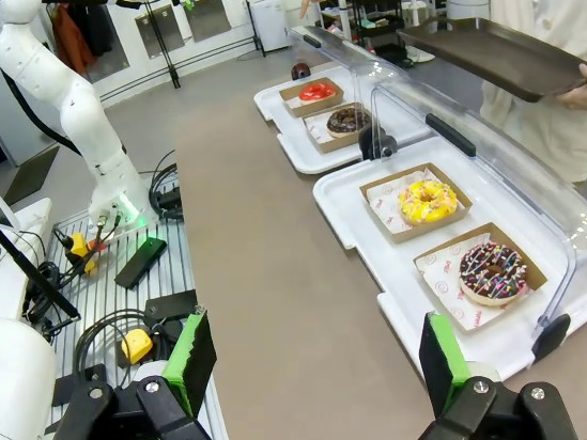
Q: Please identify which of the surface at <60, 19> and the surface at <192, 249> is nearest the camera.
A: the surface at <192, 249>
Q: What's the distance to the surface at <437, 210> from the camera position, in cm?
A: Its depth is about 56cm.
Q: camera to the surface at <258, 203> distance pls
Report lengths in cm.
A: 73cm or so.
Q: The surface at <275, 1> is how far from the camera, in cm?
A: That's 360cm.
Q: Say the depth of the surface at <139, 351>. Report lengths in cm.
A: That's 67cm.
